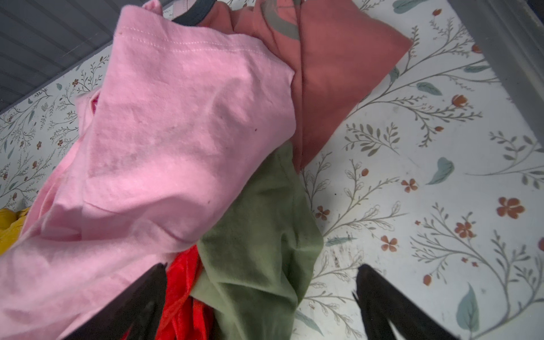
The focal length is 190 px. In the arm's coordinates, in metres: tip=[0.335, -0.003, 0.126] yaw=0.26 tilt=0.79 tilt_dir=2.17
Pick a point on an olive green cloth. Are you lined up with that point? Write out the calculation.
Olive green cloth: pixel (259, 249)
Spot straight below the gripper: (280, 258)
Gap right in the image ≈ -0.014 m
Gap up in the image ≈ 0.005 m
Image right, in the arm's axes = (cos(yaw), sin(yaw)) = (cos(0.26), sin(0.26)) = (0.966, 0.257)
Image up, in the arm's axes = (-sin(yaw), cos(yaw)) = (-0.257, 0.966)
Move = gap right × image right + gap up × image up = -0.014 × (0.966, 0.257) + 0.005 × (-0.257, 0.966) = (-0.015, 0.001) m
Goal = tip + move = (0.335, -0.003) + (-0.015, 0.001) = (0.320, -0.002) m
Length of the move = √((-0.015)² + 0.001²) = 0.015 m
Lined up (within 0.02 m)? 0.015 < 0.02, so yes
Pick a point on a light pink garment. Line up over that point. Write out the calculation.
Light pink garment: pixel (193, 111)
Spot straight below the gripper: (280, 258)
Gap right in the image ≈ -0.055 m
Gap up in the image ≈ 0.098 m
Image right, in the arm's axes = (cos(yaw), sin(yaw)) = (cos(0.26), sin(0.26)) = (0.966, 0.257)
Image up, in the arm's axes = (-sin(yaw), cos(yaw)) = (-0.257, 0.966)
Move = gap right × image right + gap up × image up = -0.055 × (0.966, 0.257) + 0.098 × (-0.257, 0.966) = (-0.078, 0.081) m
Goal = tip + move = (0.335, -0.003) + (-0.078, 0.081) = (0.257, 0.078) m
Length of the move = √((-0.078)² + 0.081²) = 0.112 m
Lined up before the move (within 0.02 m)? 0.112 ≥ 0.02, so no
